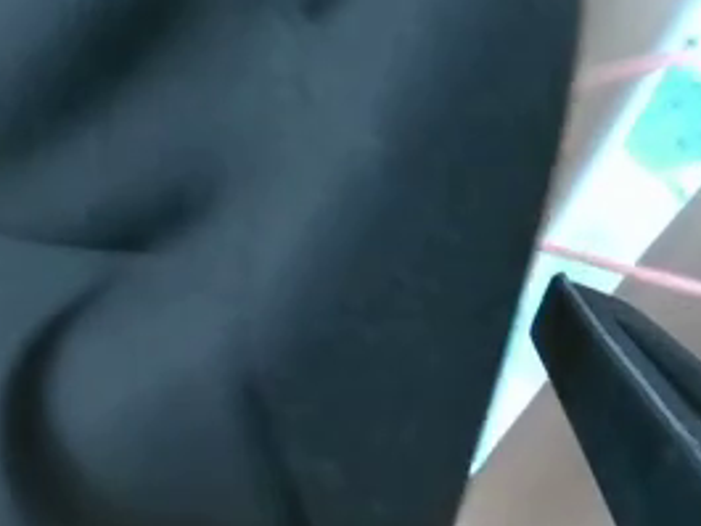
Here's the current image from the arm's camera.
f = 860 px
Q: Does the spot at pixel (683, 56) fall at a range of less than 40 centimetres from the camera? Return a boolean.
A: false
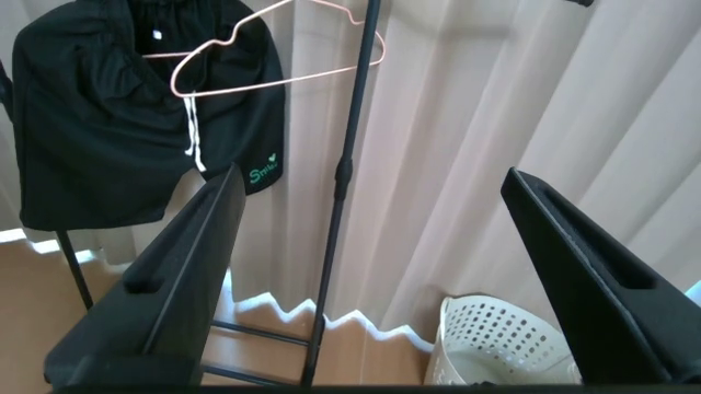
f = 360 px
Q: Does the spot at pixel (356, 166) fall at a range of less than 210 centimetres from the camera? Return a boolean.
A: true
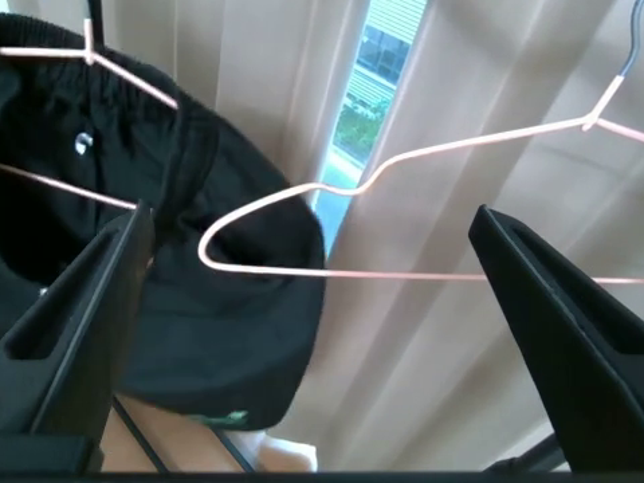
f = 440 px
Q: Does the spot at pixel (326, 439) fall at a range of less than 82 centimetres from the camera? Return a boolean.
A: false
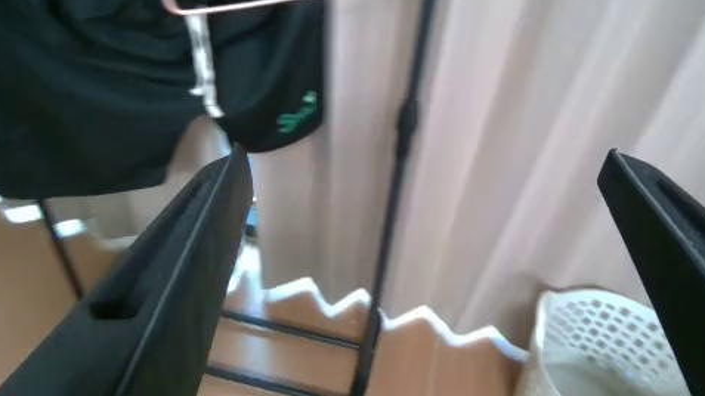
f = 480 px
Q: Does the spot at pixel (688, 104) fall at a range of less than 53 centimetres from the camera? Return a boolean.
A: false
